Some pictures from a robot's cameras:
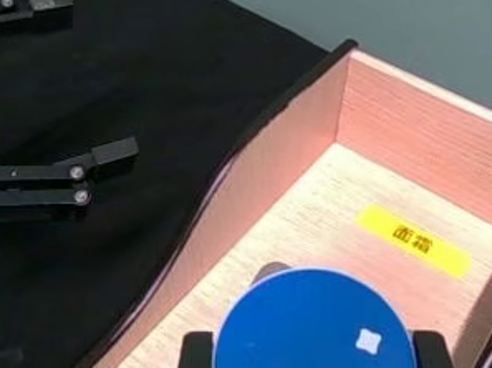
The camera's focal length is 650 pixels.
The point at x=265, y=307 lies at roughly 6.3 inches from the camera.
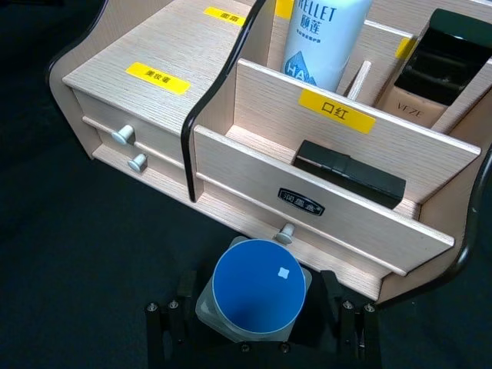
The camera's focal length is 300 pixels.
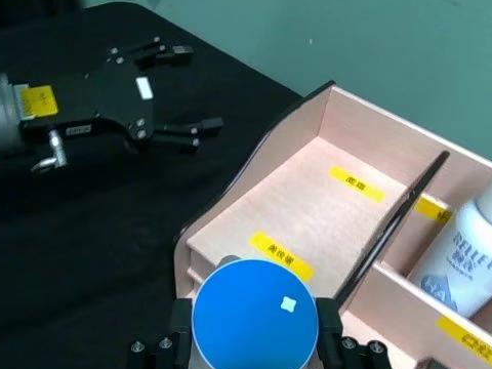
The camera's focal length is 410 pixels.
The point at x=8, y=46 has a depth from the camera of 24.1 inches.
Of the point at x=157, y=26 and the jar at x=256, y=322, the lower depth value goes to the jar at x=256, y=322.
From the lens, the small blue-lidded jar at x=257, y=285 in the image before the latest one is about 6.8 inches away.
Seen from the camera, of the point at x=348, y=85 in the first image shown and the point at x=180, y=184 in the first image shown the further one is the point at x=180, y=184 in the first image shown.
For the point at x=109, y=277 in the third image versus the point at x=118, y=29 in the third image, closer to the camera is the point at x=109, y=277 in the third image.
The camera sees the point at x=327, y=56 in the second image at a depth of 7.3 inches.
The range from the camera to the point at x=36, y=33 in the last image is 25.5 inches.
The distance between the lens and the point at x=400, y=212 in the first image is 11.4 inches.
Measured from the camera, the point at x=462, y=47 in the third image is 16.4 inches away.
